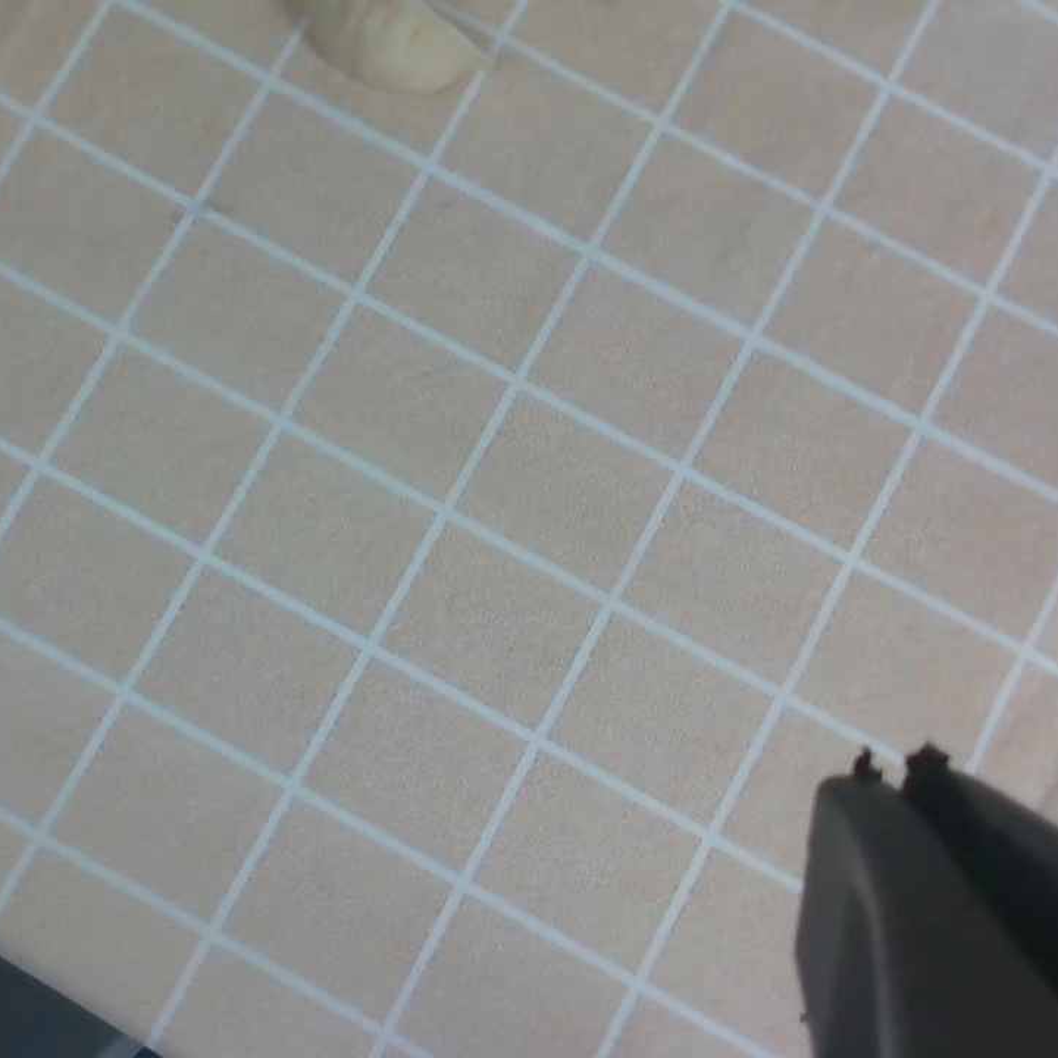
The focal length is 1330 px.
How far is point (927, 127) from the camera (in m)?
0.362
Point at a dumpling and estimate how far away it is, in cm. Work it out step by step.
Pixel: (381, 60)
Edge pixels: (313, 47), (478, 47)
Apparent size = 478 − 313 = 165 px
Physical size ≈ 4.4 cm
Distance = focal length × physical size ÷ apparent size = 1330 × 4.4 ÷ 165 = 35.5 cm
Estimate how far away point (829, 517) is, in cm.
34.6
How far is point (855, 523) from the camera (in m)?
0.346
